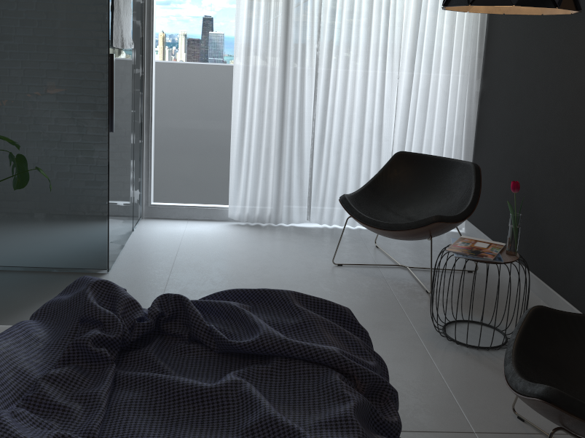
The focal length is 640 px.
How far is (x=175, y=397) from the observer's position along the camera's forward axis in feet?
5.06

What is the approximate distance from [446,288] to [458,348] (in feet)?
2.59

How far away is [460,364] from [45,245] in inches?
92.8

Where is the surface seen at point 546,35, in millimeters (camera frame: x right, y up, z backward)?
(1494, 1080, -3738)

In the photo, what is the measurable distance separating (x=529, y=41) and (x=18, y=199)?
321 centimetres

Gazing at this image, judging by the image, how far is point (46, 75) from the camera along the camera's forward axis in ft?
11.4

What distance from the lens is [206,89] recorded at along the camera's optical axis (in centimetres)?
477

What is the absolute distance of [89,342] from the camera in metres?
1.66

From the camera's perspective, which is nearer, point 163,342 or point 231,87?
point 163,342

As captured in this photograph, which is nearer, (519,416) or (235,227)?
(519,416)

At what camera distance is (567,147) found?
3496mm

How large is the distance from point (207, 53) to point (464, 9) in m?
2.20

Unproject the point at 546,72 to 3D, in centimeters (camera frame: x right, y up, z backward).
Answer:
(149, 86, -375)

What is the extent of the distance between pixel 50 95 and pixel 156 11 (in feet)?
4.68

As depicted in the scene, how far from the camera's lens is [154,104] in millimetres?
4770

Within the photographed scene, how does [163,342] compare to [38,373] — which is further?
[163,342]

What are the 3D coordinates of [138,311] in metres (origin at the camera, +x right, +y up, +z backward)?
(-0.43, -0.26, -1.82)

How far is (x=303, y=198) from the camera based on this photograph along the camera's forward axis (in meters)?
4.92

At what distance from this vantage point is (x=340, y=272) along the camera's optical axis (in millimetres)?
4027

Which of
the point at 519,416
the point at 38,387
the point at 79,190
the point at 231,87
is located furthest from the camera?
the point at 231,87

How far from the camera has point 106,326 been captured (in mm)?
1743

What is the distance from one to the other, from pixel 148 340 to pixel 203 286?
1848mm

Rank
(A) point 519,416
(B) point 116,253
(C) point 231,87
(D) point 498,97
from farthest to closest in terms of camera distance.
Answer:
(C) point 231,87 > (D) point 498,97 > (B) point 116,253 > (A) point 519,416
